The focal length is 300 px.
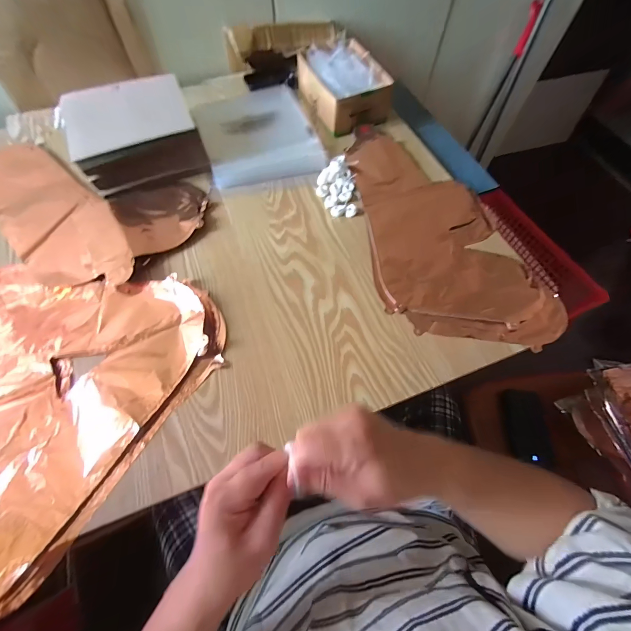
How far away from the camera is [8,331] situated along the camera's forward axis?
1.422 ft

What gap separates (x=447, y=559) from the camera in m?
0.326

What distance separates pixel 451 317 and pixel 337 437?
0.283m

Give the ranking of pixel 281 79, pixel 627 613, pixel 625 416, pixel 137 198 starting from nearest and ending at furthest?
pixel 627 613, pixel 137 198, pixel 625 416, pixel 281 79

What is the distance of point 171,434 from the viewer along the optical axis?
14.19 inches

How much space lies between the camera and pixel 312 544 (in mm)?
387

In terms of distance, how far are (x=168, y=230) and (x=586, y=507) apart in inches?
23.94

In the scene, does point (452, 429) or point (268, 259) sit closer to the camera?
point (268, 259)

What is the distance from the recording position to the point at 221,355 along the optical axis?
1.315 feet

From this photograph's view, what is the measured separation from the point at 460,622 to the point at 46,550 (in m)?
0.392

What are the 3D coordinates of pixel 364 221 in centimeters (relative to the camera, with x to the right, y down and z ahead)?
(8.2, -15.7, 50.2)

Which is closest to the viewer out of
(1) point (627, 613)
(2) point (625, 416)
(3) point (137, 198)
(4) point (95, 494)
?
(1) point (627, 613)

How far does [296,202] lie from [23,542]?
0.550 meters

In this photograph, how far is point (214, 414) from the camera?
0.369 m

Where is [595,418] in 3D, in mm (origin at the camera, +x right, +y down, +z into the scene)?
(561, 207, 607)

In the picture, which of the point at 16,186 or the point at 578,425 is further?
the point at 578,425

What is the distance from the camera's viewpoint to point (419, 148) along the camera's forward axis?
591 mm

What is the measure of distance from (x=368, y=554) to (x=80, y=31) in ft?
3.220

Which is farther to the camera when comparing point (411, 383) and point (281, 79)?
point (281, 79)

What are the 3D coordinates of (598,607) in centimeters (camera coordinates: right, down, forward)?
(17.7, 18.3, 18.9)

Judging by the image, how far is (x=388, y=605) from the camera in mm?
255

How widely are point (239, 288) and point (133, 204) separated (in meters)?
0.254

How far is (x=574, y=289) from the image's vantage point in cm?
79.1
